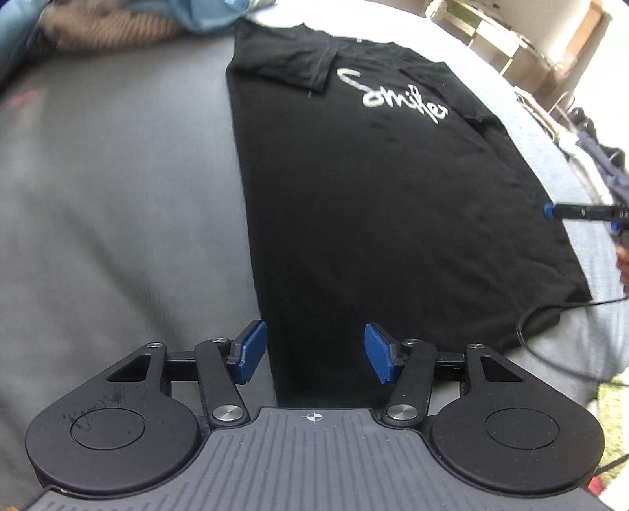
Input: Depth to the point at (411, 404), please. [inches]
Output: 2.5 in
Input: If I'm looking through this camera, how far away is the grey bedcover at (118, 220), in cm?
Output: 18.3 cm
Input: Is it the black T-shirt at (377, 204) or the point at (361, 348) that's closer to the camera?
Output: The point at (361, 348)
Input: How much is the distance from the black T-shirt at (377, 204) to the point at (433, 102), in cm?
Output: 26.4 cm
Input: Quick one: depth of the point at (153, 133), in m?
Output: 0.219 m
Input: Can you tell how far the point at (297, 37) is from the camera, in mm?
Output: 376 mm
